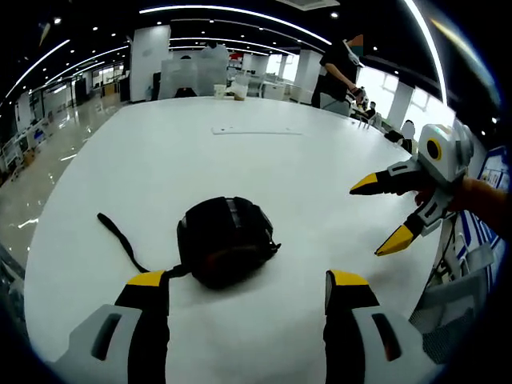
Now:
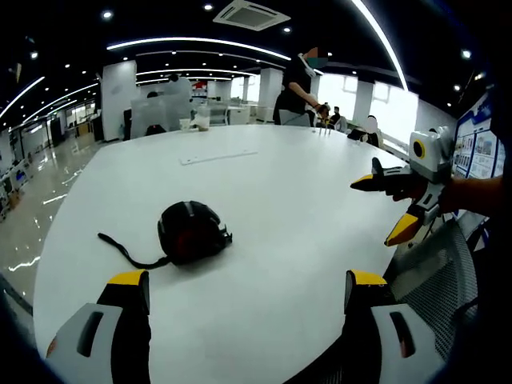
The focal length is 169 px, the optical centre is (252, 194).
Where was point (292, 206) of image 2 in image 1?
[343, 211]
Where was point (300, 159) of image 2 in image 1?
[345, 151]
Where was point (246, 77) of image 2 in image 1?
[285, 55]
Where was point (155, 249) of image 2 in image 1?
[170, 252]
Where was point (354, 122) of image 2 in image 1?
[387, 122]
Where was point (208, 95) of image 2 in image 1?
[243, 67]
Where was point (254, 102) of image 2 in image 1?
[289, 81]
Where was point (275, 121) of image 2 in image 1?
[313, 103]
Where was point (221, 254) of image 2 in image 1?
[260, 268]
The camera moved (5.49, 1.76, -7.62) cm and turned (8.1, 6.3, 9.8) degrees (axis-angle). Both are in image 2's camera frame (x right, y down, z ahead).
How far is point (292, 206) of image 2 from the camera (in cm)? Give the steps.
In image 1: (343, 211)
Lens distortion: too large to triangulate
Depth ≈ 37.0 cm
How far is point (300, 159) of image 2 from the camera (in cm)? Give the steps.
In image 1: (345, 151)
Lens distortion: too large to triangulate
Depth ≈ 65.4 cm
